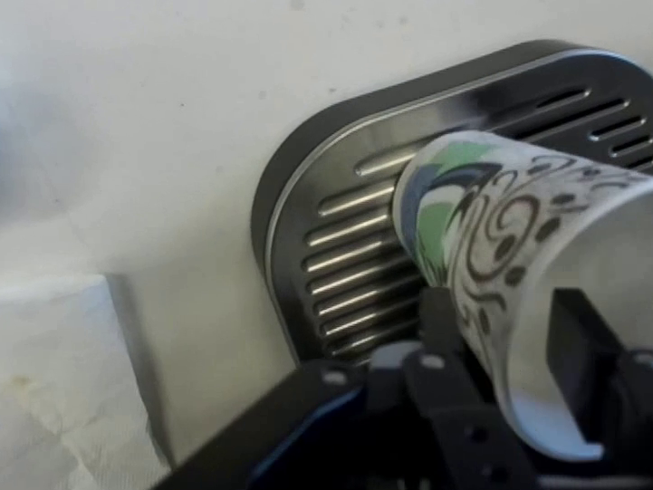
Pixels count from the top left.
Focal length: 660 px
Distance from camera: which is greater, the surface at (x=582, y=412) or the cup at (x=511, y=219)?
cup at (x=511, y=219)
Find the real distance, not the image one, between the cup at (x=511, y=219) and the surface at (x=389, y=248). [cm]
10.1
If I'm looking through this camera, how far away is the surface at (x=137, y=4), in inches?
10.1
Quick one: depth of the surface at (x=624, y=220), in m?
0.168
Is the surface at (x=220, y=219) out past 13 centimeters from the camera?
yes
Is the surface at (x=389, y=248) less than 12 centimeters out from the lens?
no
